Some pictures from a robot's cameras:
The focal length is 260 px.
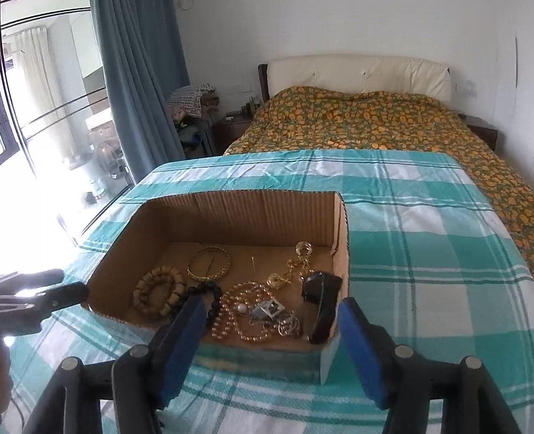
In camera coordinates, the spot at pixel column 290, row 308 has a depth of 0.27 m.
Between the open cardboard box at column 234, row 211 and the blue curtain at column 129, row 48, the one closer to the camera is the open cardboard box.
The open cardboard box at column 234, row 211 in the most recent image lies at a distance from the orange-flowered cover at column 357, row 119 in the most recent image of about 1.66 m.
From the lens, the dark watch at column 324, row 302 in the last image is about 0.23 m away.
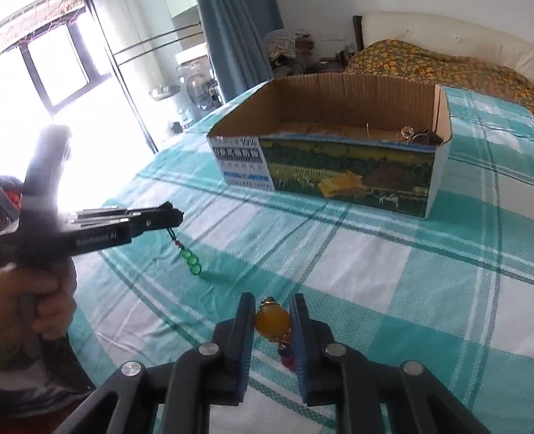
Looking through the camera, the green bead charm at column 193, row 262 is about 0.25 m away.
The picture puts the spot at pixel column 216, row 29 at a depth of 1.45 m.
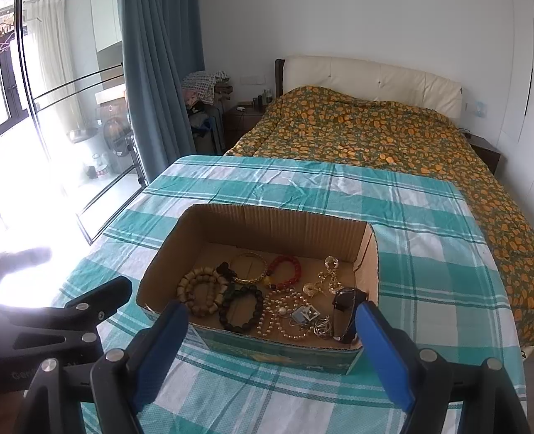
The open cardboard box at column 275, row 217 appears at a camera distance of 0.39 m.
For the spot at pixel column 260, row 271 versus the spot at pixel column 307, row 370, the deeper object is the spot at pixel column 260, row 271.
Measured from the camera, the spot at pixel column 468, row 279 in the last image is 0.35 m away.
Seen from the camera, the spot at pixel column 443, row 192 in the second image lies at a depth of 0.25 m.
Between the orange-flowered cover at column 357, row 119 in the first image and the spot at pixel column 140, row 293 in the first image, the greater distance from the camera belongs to the orange-flowered cover at column 357, row 119 in the first image.
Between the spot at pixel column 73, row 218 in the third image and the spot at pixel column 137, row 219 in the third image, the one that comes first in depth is the spot at pixel column 137, row 219 in the third image.
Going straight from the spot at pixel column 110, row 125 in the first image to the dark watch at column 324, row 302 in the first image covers 2.68 m.
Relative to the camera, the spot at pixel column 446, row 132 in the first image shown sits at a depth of 1.39 m.
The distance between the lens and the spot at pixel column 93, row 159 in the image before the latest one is 2.47 m.
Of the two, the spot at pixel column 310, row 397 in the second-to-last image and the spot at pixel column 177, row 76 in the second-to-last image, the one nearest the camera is the spot at pixel column 310, row 397 in the second-to-last image.
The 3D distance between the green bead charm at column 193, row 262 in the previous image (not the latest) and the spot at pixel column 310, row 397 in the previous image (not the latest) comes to 0.21 m.
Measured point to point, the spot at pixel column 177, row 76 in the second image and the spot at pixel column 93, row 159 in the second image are 1.40 m apart.
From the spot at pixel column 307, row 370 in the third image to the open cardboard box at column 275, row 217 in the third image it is 0.23 m.
